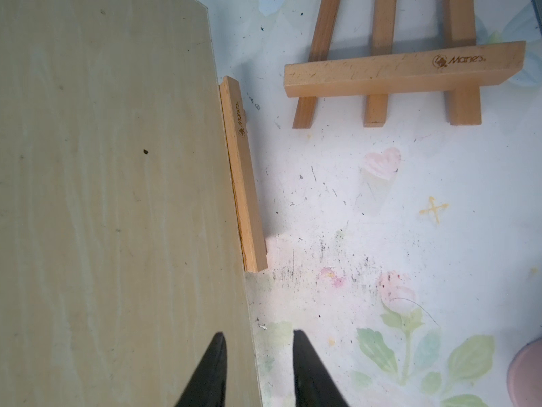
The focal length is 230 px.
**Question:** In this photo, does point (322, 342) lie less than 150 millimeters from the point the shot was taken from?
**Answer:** No

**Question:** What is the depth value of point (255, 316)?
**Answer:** 285 millimeters

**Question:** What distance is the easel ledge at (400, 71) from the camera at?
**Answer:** 224 millimeters

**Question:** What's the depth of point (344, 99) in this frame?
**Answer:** 277 millimeters

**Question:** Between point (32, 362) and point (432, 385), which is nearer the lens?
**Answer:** Point (32, 362)

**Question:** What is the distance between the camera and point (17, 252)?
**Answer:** 110 millimeters

